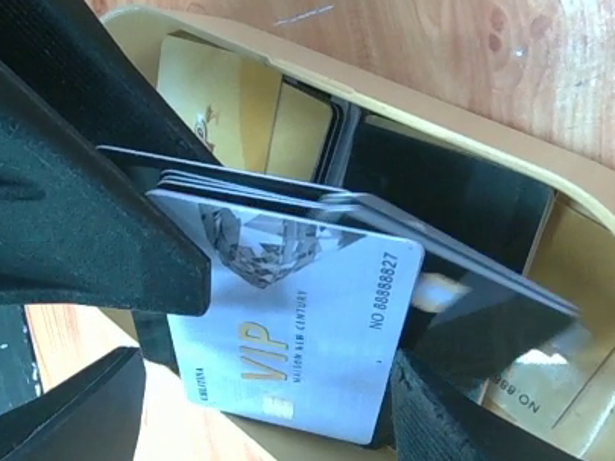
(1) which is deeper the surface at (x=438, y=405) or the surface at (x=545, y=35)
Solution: surface at (x=545, y=35)
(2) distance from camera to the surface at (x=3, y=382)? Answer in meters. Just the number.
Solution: 0.361
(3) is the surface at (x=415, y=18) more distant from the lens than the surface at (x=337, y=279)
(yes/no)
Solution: yes
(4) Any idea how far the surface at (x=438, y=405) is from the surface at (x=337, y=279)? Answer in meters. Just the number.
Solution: 0.036
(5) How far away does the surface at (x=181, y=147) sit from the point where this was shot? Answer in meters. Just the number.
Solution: 0.136
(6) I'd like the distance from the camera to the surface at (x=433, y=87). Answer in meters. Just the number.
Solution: 0.180
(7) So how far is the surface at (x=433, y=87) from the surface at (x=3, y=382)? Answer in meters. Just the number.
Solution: 0.302
